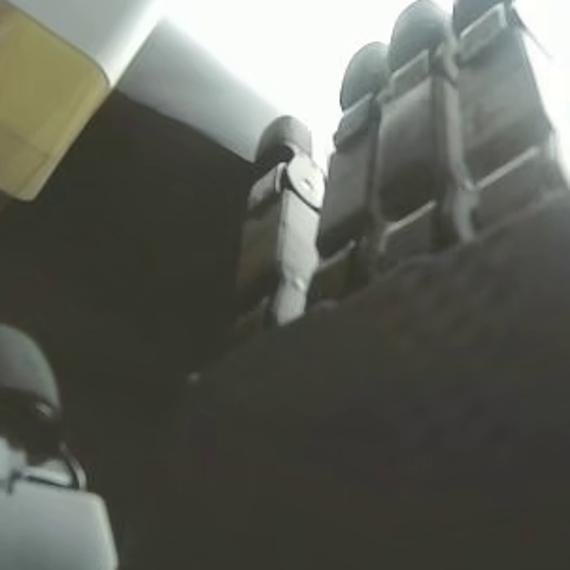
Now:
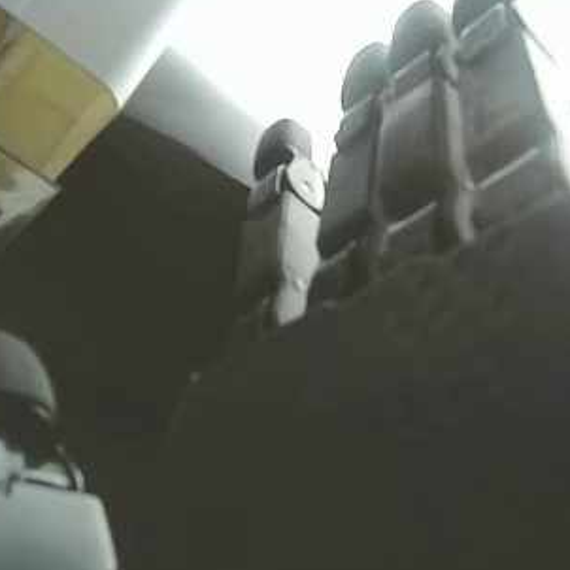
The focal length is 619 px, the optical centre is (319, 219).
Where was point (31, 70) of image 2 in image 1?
[17, 49]
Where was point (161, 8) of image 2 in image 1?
out of view
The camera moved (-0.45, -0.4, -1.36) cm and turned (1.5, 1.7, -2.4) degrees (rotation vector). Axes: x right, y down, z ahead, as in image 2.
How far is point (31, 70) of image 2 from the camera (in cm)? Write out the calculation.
Same point in image 1: (17, 49)
Lens distortion: small
Corrected for the turn = (17, 49) rotated by (-1.5, -1.7, 2.4) degrees = (3, 51)
Parallax in x = 3 - 31 = -28 px
Pixels from centre = 3 - 319 = -316 px
Depth = (focal length * move right - pixels from centre * move ahead) / parallax = (619 * (-0.45) - (-316) * (-1.36)) / (-28) = (-278.55 - 429.76) / (-28) = -708.31 / (-28) = 25.3 cm
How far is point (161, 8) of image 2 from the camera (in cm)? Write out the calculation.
Same point in image 1: out of view, so can't triangulate
Depth by eye ~ 27.7 cm
